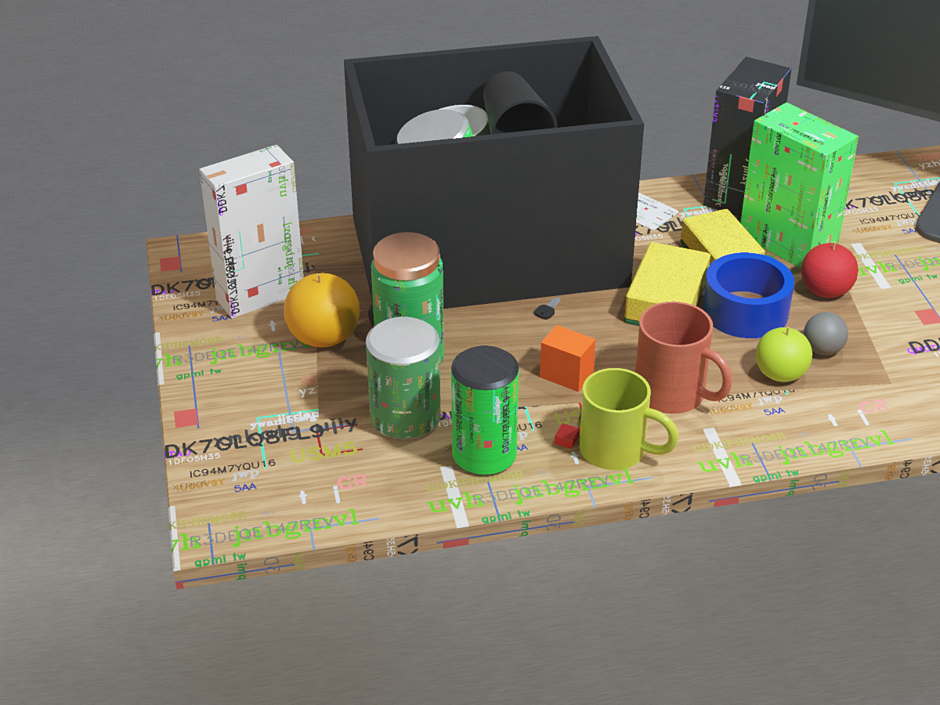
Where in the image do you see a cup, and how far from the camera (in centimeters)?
(510, 95), 173.2 centimeters

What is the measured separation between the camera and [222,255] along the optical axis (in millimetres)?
1719

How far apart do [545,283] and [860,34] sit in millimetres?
492

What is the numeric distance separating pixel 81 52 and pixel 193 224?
84.8 cm

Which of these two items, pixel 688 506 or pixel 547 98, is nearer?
pixel 688 506

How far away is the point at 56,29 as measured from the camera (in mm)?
4025

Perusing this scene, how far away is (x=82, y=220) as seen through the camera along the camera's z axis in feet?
11.027

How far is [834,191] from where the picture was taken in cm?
179.2

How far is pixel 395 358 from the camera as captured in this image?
1548mm

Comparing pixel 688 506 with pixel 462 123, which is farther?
pixel 462 123

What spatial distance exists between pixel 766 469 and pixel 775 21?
8.864 feet

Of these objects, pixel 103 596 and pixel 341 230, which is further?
pixel 103 596

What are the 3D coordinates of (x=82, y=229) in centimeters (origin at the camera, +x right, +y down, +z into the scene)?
(-82.7, -26.2, 333.4)

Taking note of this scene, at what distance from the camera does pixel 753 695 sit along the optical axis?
7.815 ft

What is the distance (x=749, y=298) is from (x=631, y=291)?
0.130m

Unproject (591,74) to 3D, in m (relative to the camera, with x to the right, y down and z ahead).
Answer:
(0.143, -0.328, 1.846)

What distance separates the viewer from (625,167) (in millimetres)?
1709

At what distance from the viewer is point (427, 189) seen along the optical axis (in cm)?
168.0
